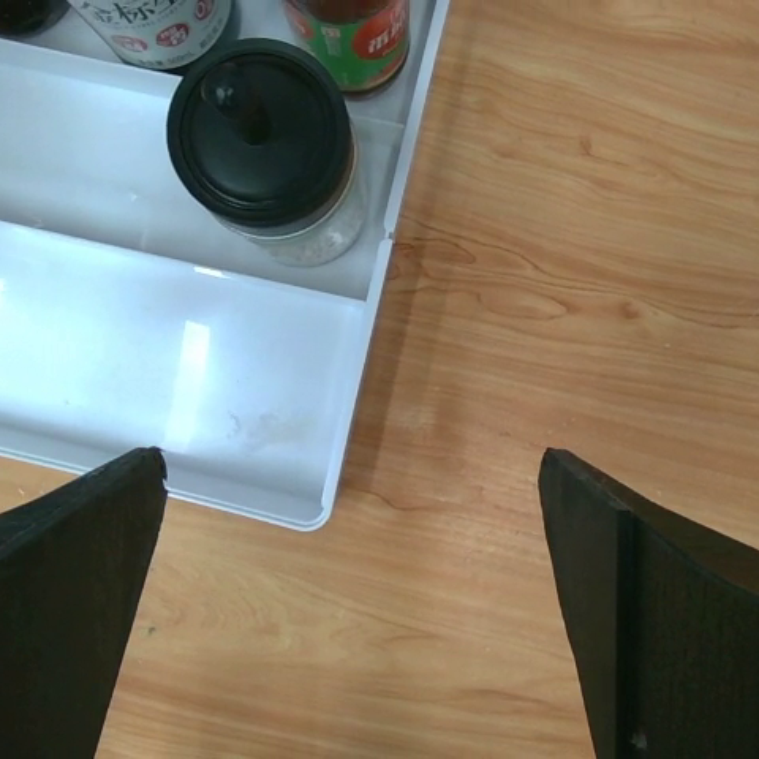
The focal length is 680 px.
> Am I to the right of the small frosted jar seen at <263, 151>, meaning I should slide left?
Yes.
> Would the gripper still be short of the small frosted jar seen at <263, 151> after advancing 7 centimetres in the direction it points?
Yes.
